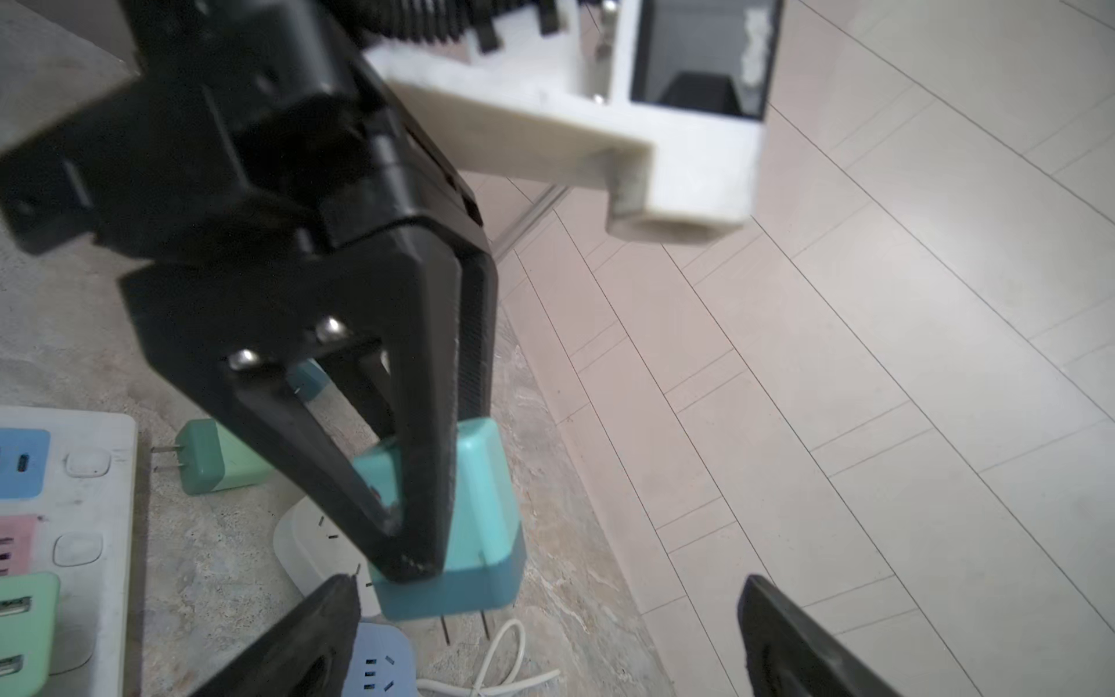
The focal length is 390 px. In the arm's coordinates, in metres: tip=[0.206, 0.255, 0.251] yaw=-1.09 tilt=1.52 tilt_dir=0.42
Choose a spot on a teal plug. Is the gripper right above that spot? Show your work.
Teal plug: pixel (218, 463)
Spot straight below the gripper: below the picture
Offset right in the picture ≈ -0.073 m
Offset up in the picture ≈ 0.137 m
Picture right, in the arm's axes = (cos(yaw), sin(yaw)) = (cos(-1.09), sin(-1.09)) = (0.462, -0.887)
Picture up, in the arm's axes = (-sin(yaw), cos(yaw)) = (0.887, 0.462)
Move = offset right × picture right + offset up × picture up = -0.073 × (0.462, -0.887) + 0.137 × (0.887, 0.462) = (0.088, 0.128) m
Target = tip + move = (0.206, 0.255) + (0.088, 0.128) = (0.294, 0.383) m
Length of the move = √(0.088² + 0.128²) = 0.155 m
Lined up (within 0.02 m)? 0.155 ≥ 0.02, so no
